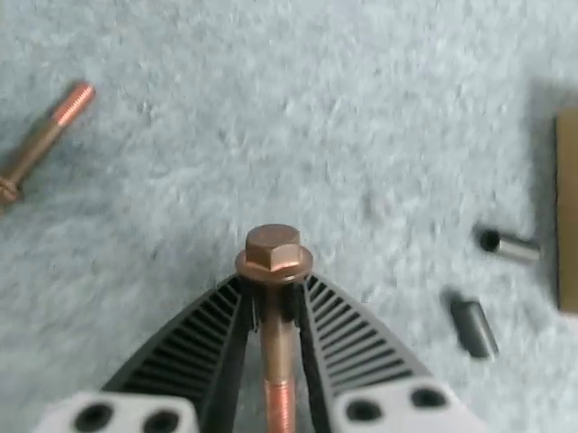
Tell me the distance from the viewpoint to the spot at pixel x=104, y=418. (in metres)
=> ~0.073 m
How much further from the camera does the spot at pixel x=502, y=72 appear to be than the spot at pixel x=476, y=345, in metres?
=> ~0.056 m
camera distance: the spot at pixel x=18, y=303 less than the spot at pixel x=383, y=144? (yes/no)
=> yes
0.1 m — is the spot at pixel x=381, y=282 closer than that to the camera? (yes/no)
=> no
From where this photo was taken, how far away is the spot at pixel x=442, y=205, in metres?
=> ~0.276 m
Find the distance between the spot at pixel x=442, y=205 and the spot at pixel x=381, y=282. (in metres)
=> ~0.071 m
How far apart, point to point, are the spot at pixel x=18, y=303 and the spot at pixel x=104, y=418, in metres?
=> ~0.158 m
